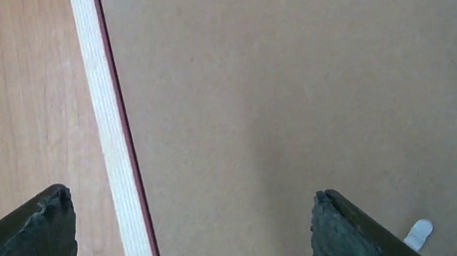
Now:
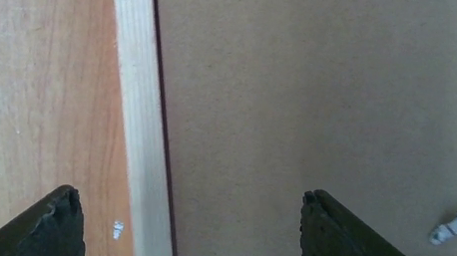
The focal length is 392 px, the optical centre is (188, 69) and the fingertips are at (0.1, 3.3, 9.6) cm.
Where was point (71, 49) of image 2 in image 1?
[80, 153]
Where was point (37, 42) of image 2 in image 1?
[58, 152]
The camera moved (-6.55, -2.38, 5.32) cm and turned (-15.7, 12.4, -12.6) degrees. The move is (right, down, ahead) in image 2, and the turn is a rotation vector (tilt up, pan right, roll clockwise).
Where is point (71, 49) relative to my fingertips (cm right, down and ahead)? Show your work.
Same point in image 1: (80, 153)
Lens distortion: small
Without the rotation = (80, 153) rotated by (15.7, -12.4, 12.6) degrees = (-22, 10)
Disparity in x = -22 - 71 = -93 px
Pixels from centre = -22 - 188 = -210 px
Depth = (focal length × move right - pixels from centre × move ahead) / disparity = (392 × (-6.55) - (-210) × 5.32) / (-93) = (-2567.6 - (-1117.2)) / (-93) = -1450.4 / (-93) = 15.6 cm
Right of the camera = (x - centre x) × depth / focal length = (71 - 188) × 15.6 / 392 = -4.7 cm
Down from the camera = (y - centre y) × depth / focal length = (49 - 69) × 15.6 / 392 = -0.8 cm
Offset = (right, down, depth) - fingertips = (-4.7, -0.8, 15.6) - (0.1, 3.3, 9.6) = (-4.8, -4.1, 6.0) cm
If I closed now, would that point be between the fingertips? no
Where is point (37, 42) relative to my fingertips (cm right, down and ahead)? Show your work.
Same point in image 1: (58, 152)
Lens distortion: small
Without the rotation = (58, 152) rotated by (15.7, -12.4, 12.6) degrees = (-48, 4)
Disparity in x = -48 - 37 = -85 px
Pixels from centre = -48 - 188 = -236 px
Depth = (focal length × move right - pixels from centre × move ahead) / disparity = (392 × (-6.55) - (-236) × 5.32) / (-85) = (-2567.6 - (-1255.52)) / (-85) = -1312.08 / (-85) = 15.4 cm
Right of the camera = (x - centre x) × depth / focal length = (37 - 188) × 15.4 / 392 = -5.9 cm
Down from the camera = (y - centre y) × depth / focal length = (42 - 69) × 15.4 / 392 = -1.1 cm
Offset = (right, down, depth) - fingertips = (-5.9, -1.1, 15.4) - (0.1, 3.3, 9.6) = (-6.0, -4.4, 5.8) cm
If I closed now, would that point be between the fingertips? no
